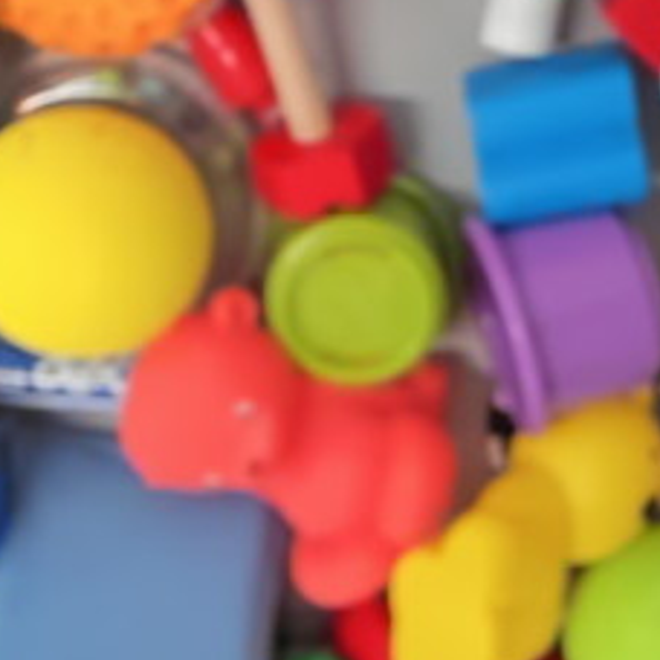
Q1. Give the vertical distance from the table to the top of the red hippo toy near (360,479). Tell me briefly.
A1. It reaches 2.0 in.

